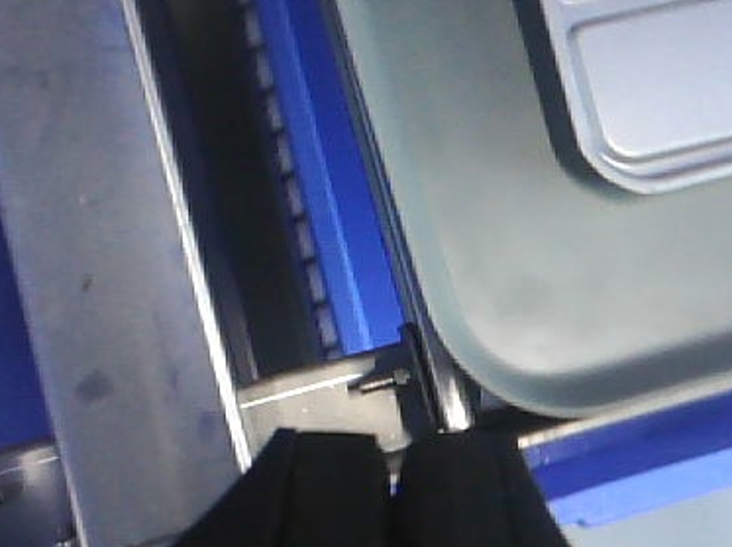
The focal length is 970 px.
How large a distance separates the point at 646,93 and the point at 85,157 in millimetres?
125

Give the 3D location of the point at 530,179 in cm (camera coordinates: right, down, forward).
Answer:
(3.7, -2.1, 22.0)

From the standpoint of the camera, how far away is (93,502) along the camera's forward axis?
204 mm

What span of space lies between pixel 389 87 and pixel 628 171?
0.057m

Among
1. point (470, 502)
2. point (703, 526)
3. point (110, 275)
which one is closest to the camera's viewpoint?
point (470, 502)

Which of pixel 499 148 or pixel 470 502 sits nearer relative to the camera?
pixel 470 502

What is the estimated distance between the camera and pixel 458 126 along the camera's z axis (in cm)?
22.0

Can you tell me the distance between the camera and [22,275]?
0.210 m

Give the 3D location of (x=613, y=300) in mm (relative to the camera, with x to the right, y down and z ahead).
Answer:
(56, 6, 220)

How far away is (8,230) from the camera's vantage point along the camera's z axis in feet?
0.692

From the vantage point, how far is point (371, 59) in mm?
220

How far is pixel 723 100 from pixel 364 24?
0.082 meters

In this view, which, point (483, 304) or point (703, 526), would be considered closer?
point (483, 304)

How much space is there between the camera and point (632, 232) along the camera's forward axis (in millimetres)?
220

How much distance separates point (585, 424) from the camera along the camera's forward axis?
218 mm

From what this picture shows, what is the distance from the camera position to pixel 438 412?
0.223 meters

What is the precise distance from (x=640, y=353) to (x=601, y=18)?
7.6cm

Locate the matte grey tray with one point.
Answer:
(554, 316)
